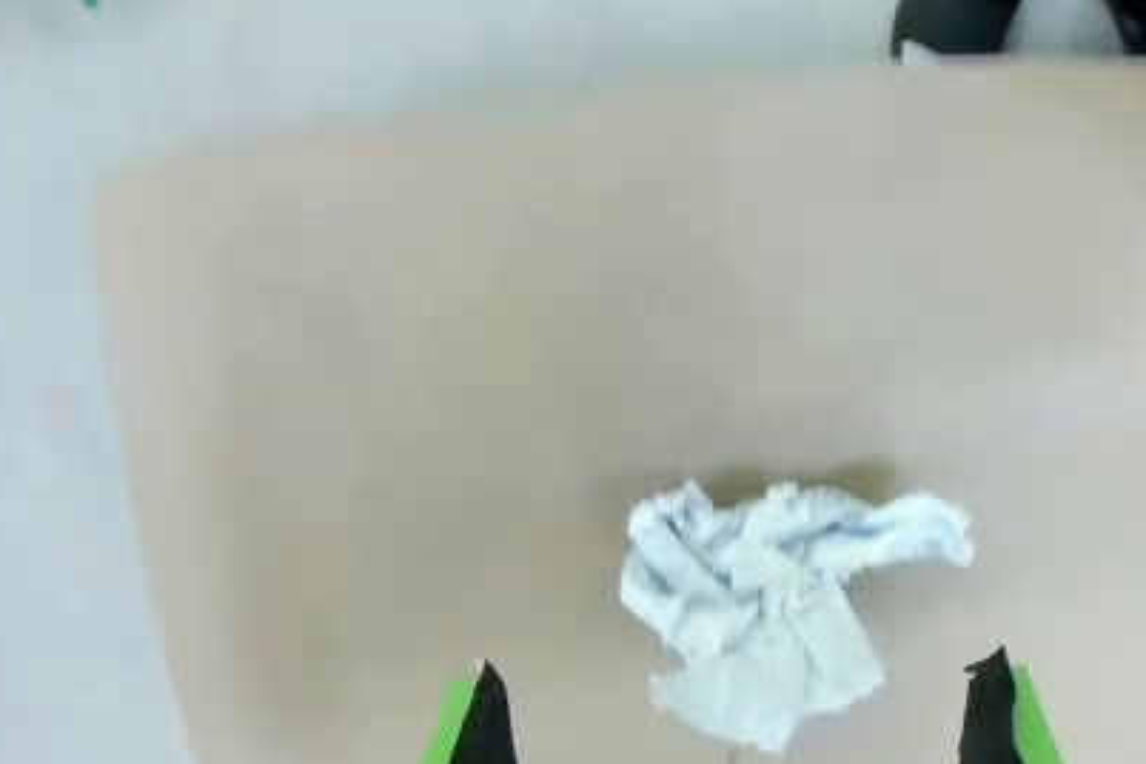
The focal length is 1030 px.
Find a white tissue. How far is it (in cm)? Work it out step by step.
Location: (739, 585)
Edges: (784, 746), (800, 487)
Size in the image = √((800 - 784)² + (746 - 487)²) = 259 px
Real size ≈ 5.1 cm
Distance from the camera = focal length · real size / size in the image = 1030 · 5.1 / 259 = 20.3 cm
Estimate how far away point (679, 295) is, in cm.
20.5
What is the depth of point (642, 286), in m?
0.205
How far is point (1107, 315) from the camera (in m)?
0.206
